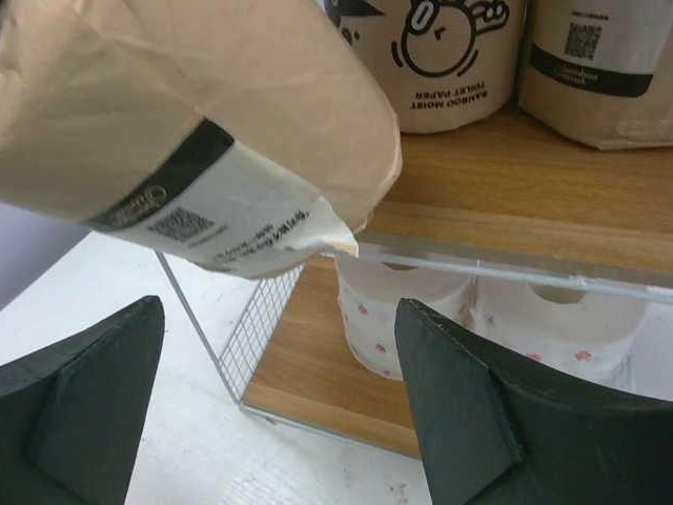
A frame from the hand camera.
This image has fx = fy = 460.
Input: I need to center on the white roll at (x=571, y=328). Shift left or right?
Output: right
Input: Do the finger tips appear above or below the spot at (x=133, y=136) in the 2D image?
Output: below
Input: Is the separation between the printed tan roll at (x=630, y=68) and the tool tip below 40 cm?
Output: yes
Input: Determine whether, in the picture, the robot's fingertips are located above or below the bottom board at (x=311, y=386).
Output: above
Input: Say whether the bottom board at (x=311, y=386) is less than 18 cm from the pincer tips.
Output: no
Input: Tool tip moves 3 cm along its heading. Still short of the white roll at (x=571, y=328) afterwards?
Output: yes
